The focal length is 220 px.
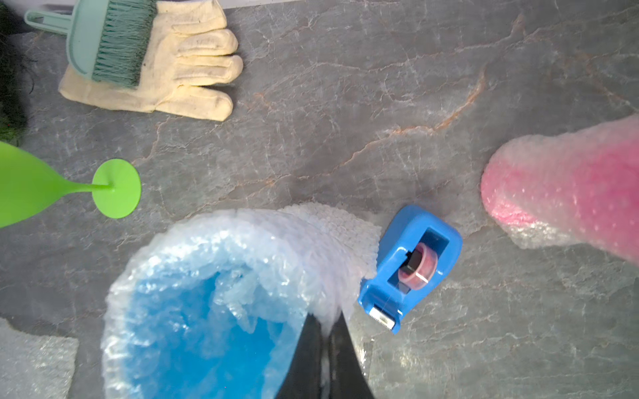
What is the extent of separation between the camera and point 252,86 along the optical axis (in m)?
0.280

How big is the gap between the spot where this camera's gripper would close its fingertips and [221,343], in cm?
5.7

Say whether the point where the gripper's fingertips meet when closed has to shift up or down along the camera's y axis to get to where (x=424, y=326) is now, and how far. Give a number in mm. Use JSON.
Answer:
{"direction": "down", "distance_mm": 91}

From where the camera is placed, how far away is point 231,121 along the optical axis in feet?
0.929

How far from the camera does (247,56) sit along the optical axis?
28.1 centimetres

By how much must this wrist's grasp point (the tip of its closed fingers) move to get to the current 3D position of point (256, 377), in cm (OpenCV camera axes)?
(-3.2, 3.1, 1.2)

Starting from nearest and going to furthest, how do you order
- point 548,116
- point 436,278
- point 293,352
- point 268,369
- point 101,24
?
point 293,352, point 268,369, point 436,278, point 548,116, point 101,24

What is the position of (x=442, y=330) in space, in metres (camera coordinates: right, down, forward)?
(0.137, 0.144, 0.254)

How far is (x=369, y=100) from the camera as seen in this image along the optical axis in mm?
264

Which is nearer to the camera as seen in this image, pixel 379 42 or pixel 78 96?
pixel 379 42

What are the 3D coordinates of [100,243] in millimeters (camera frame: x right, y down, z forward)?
(-302, 64, 305)

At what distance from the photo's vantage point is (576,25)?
23.9cm

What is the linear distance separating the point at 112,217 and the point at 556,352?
554mm

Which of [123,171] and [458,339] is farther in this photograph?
[123,171]

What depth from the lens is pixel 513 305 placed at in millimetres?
245

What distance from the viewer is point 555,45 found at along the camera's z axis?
9.50 inches

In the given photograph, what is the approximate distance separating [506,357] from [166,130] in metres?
0.477

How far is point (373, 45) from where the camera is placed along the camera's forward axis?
0.264 meters

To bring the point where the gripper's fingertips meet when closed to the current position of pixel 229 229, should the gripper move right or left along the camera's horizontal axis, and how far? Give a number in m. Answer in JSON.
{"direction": "left", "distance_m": 0.036}

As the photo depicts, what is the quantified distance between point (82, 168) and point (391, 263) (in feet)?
1.380

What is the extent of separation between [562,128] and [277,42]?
1.094 feet

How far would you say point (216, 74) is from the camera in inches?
10.52

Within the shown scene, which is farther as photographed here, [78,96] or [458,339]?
[78,96]

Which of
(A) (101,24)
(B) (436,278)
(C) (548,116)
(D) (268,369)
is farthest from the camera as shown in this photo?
(A) (101,24)

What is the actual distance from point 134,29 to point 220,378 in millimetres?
374

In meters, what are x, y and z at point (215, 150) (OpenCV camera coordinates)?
(-0.134, -0.052, 0.286)

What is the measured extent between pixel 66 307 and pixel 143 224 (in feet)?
0.525
